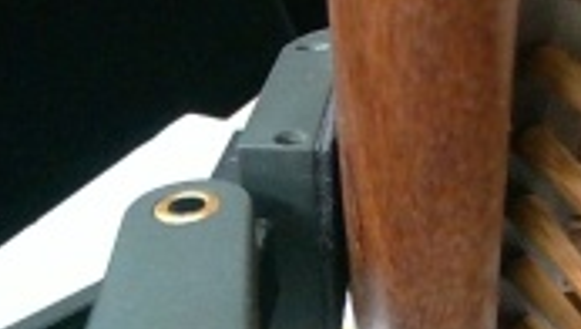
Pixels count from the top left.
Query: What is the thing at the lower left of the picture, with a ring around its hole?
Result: It's a dark grey part with a rounded top, which looks like part of my gripper.
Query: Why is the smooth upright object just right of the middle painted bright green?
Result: It isn't green; it's a reddish-brown colour and looks like wood.
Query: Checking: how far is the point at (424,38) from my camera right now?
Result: Approx. 2.4 inches.
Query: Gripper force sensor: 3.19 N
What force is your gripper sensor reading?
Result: The gripper force sensor reads 3.19 N.
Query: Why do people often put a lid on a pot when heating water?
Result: A lid keeps heat in, so the water boils sooner.
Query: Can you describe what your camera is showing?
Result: I see dark grey gripper parts next to a smooth, brown, wooden-looking object, with something white behind them, a black background, and some yellowish-brown pieces at the right edge.
